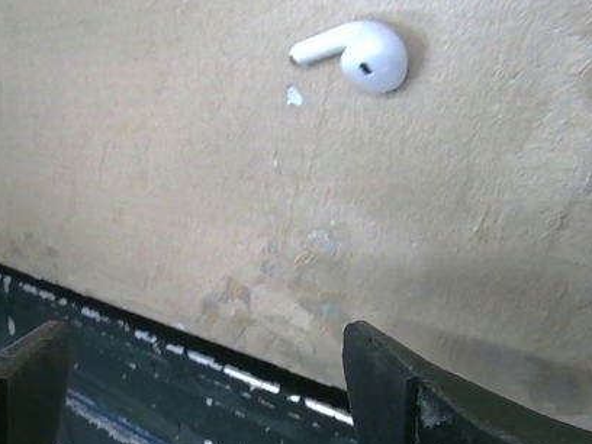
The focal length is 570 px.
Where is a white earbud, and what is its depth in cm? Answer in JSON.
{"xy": [362, 52], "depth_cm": 13.7}
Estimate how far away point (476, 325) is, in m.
0.156
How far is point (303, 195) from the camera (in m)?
0.177
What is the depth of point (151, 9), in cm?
18.8
